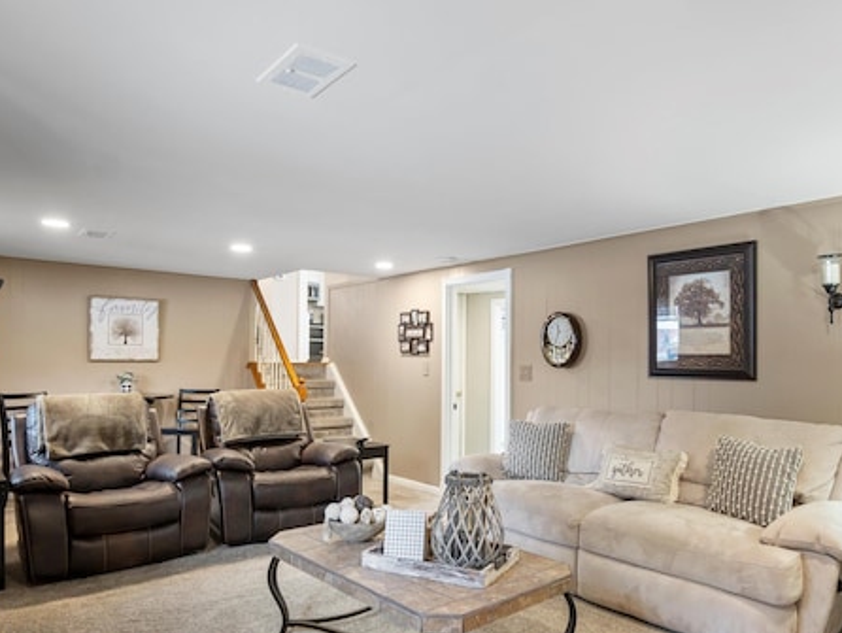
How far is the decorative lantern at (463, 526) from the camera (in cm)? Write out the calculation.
Edges: (467, 471), (468, 568)
Physical span ~ 37.1 cm
Apparent span = sqrt((468 - 467)**2 + (568 - 471)**2) = 97 px
Focal length ~ 620 px
Depth = focal length * physical span / apparent span = 620 * 37.1 / 97 = 237.1 cm
